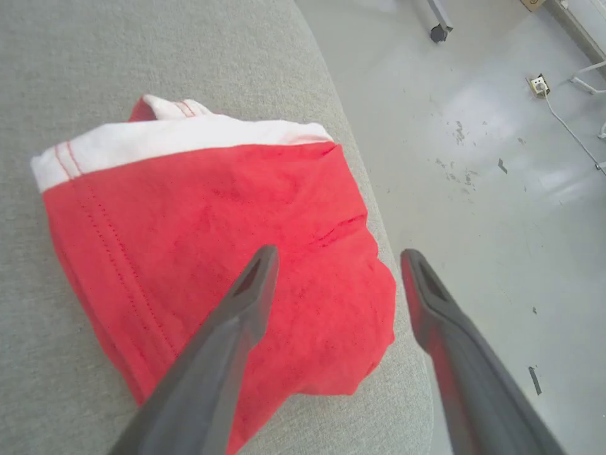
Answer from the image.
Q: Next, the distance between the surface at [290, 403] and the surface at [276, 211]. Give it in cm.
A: About 10.2 cm
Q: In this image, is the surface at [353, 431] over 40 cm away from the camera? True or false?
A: False
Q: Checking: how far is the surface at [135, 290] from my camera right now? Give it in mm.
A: About 130 mm
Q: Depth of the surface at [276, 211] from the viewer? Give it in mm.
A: About 166 mm
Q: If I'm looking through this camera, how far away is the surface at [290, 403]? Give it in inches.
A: About 6.6 in
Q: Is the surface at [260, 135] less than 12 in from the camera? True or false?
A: True
